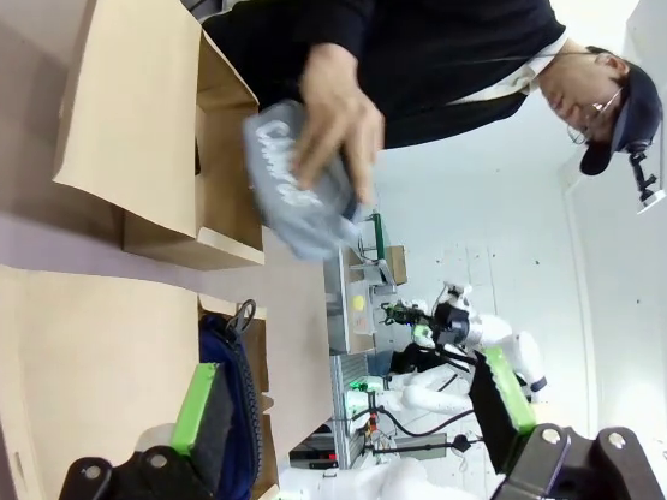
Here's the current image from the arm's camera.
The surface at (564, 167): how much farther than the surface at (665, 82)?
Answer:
approximately 1.56 m
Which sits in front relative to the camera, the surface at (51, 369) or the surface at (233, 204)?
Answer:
the surface at (51, 369)
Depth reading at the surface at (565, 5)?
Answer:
approximately 2.25 m
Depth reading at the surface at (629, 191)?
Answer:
approximately 2.76 m
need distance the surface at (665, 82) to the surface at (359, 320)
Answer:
approximately 2.54 m
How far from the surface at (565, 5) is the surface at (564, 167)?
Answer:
approximately 1.79 m
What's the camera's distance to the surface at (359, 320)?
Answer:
approximately 2.28 m
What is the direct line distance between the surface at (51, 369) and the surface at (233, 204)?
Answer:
approximately 0.38 m
